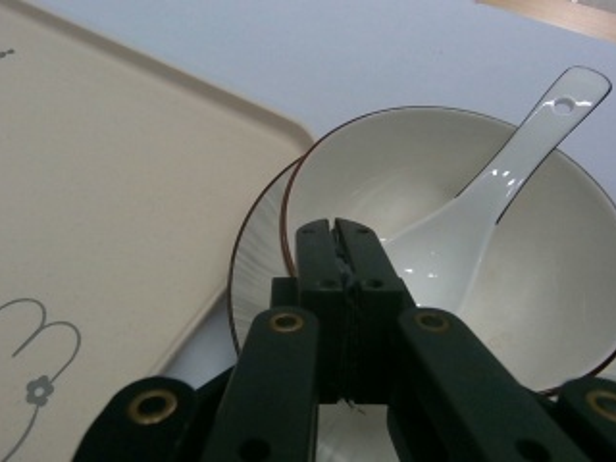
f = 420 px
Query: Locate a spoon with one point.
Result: (505, 181)
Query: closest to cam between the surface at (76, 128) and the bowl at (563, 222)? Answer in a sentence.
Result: Of the surface at (76, 128) and the bowl at (563, 222), the camera is closer to the bowl at (563, 222).
